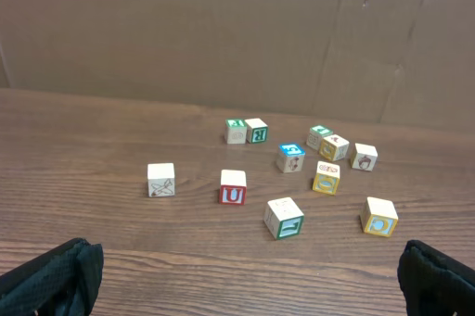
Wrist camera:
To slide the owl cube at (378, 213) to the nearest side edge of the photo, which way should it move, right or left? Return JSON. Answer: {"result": "right"}
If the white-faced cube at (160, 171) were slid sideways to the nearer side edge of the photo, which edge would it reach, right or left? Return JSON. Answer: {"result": "left"}
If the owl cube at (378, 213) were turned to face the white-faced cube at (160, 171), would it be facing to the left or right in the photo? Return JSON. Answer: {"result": "left"}
